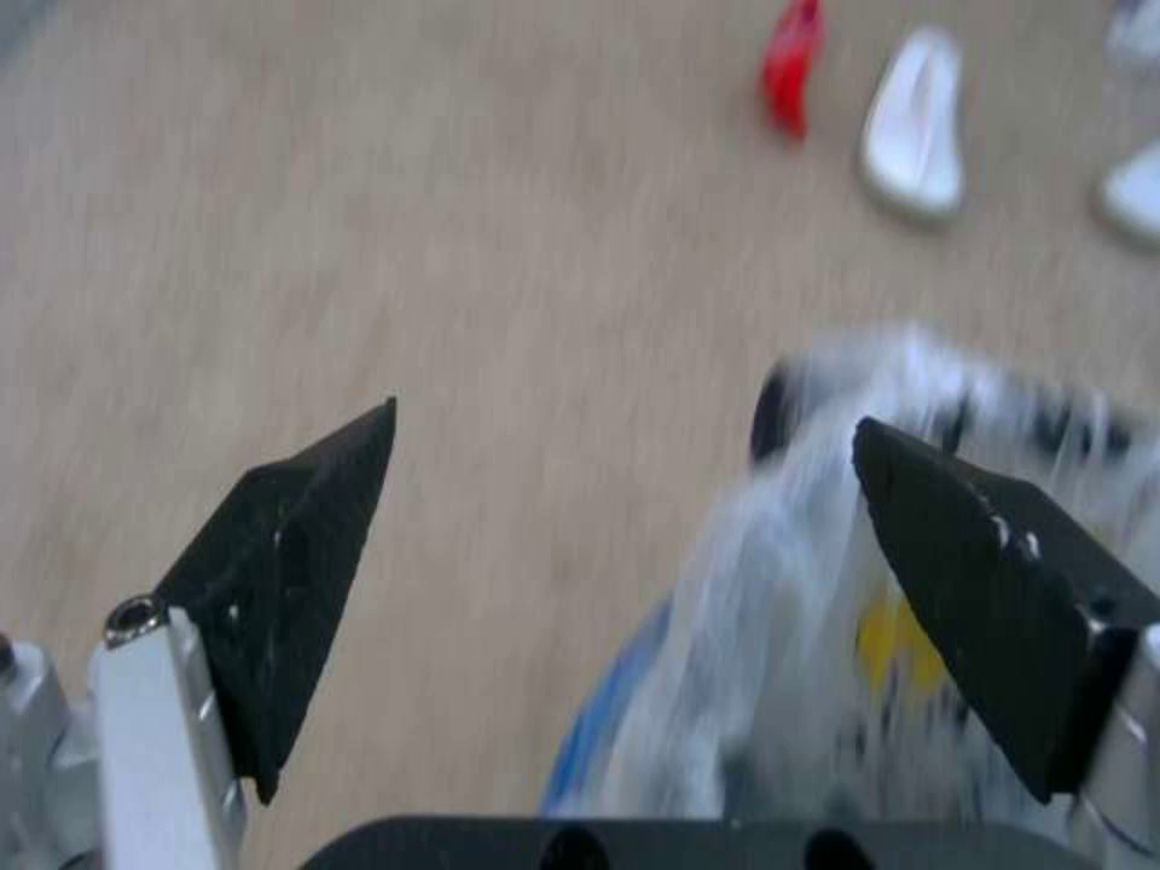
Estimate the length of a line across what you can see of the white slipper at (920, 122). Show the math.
Physical size ≈ 9.4 cm
Edges: (865, 123), (955, 122)
Apparent size = sqrt((955 - 865)^2 + (123 - 122)^2) = 90 px
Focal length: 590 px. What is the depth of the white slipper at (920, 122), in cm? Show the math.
Depth = focal length * physical size / apparent size = 590 * 9.4 / 90 = 61.6 cm
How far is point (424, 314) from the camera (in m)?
0.506
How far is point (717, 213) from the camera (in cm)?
58.4
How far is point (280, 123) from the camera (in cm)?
58.1
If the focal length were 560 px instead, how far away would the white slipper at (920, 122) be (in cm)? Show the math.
Depth = focal length * physical size / apparent size = 560 * 9.4 / 90 = 58.5 cm
